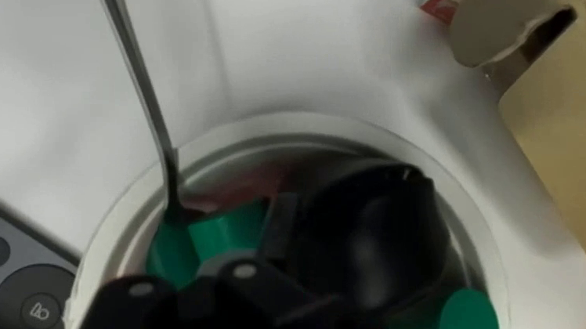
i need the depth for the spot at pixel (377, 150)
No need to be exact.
Roughly 21 centimeters from the viewpoint.

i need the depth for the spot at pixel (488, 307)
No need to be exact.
Roughly 20 centimeters from the viewpoint.

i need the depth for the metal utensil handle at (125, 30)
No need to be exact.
Roughly 18 centimeters from the viewpoint.

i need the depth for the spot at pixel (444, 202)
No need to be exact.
Roughly 21 centimeters from the viewpoint.

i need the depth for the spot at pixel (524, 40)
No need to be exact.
Roughly 19 centimeters from the viewpoint.

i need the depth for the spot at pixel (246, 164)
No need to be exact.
Roughly 21 centimeters from the viewpoint.

